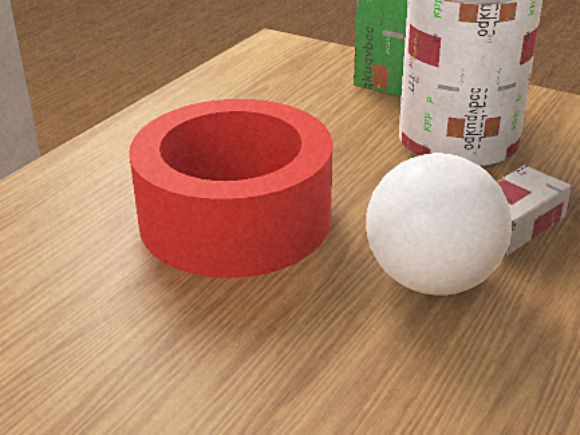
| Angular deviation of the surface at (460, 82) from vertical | 0° |
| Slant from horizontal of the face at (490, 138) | 90° |
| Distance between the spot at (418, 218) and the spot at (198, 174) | 161 mm |
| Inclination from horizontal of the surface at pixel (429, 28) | 90° |
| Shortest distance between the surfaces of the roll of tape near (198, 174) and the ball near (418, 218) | 28 mm |
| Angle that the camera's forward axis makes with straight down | 55° |
